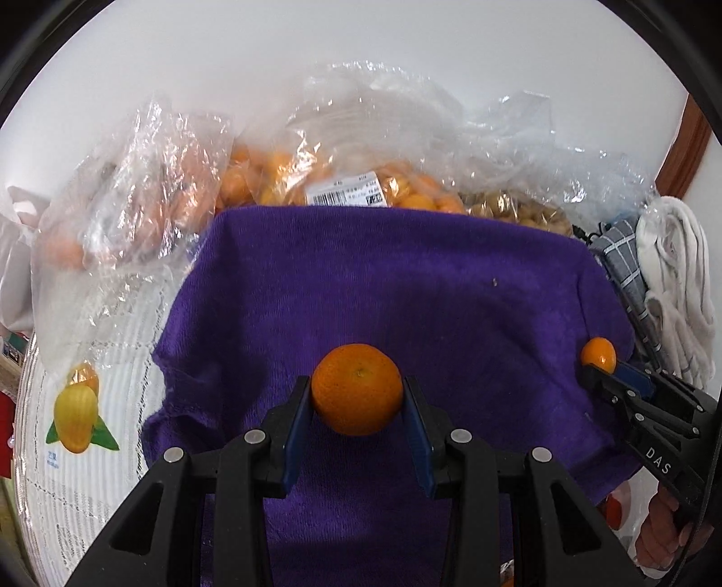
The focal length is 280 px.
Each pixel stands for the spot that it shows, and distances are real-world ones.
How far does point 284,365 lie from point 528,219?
255 millimetres

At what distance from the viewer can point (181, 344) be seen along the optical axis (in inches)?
4.22

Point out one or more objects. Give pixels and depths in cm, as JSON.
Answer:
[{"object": "mandarin", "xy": [357, 388], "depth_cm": 10.2}, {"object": "purple towel", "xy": [406, 293], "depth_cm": 17.8}]

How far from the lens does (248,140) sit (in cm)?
18.7

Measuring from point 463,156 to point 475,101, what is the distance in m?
0.058

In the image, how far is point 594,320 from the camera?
0.595ft

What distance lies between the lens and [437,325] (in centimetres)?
16.8

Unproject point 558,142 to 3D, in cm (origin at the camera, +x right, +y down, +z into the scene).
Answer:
(20.0, -16.9, 18.0)

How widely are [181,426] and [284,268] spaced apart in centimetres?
11.2

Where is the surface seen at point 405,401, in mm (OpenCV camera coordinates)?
(19, 34, 103)

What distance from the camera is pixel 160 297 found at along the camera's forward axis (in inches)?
6.25

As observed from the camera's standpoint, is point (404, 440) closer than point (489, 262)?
Yes

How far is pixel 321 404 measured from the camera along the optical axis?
105 millimetres

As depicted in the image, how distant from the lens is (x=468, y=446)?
0.228 ft

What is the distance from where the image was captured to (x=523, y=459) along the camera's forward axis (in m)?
0.066

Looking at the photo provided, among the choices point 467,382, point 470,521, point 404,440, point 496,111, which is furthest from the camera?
point 496,111

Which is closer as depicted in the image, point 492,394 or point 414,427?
point 414,427

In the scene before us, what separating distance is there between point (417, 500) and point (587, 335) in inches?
7.79
